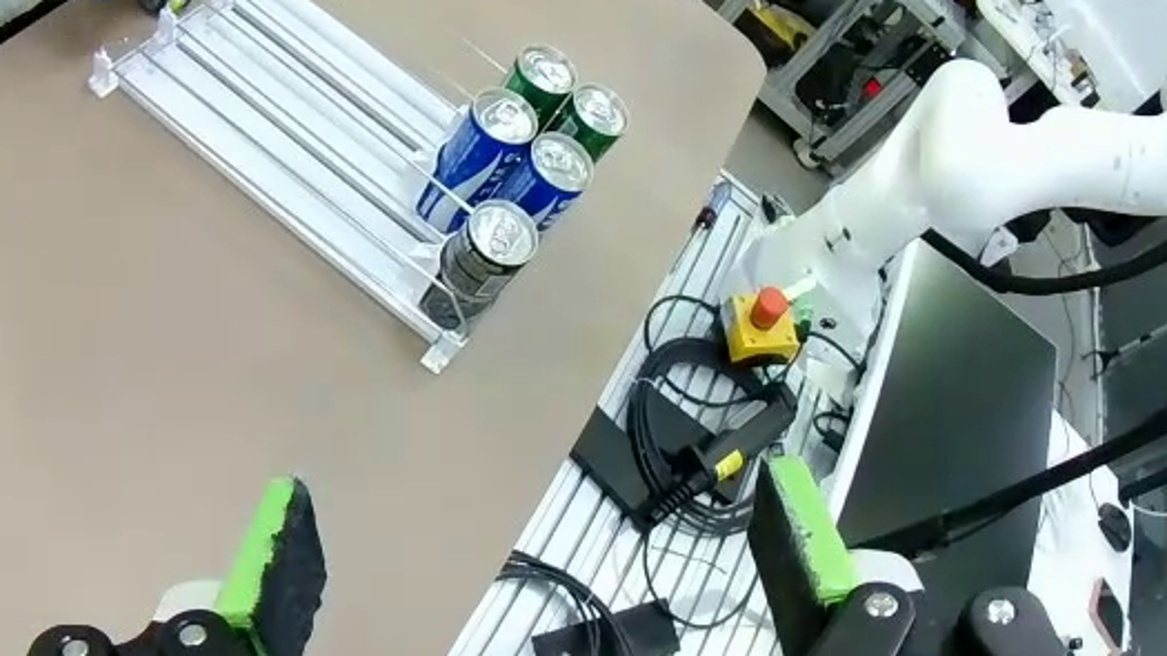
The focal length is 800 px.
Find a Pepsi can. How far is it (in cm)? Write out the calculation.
Pixel: (499, 127)
Edge pixels: (449, 140), (501, 179)
Span in the image = √((501 - 449)² + (179 - 140)²) = 65 px
Actual span ≈ 4.9 cm
Distance from the camera = focal length · actual span / span in the image = 800 · 4.9 / 65 = 60.3 cm
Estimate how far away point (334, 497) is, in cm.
54.9
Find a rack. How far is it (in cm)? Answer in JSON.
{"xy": [281, 96], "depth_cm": 68.2}
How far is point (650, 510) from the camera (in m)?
0.80
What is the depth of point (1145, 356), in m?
2.48
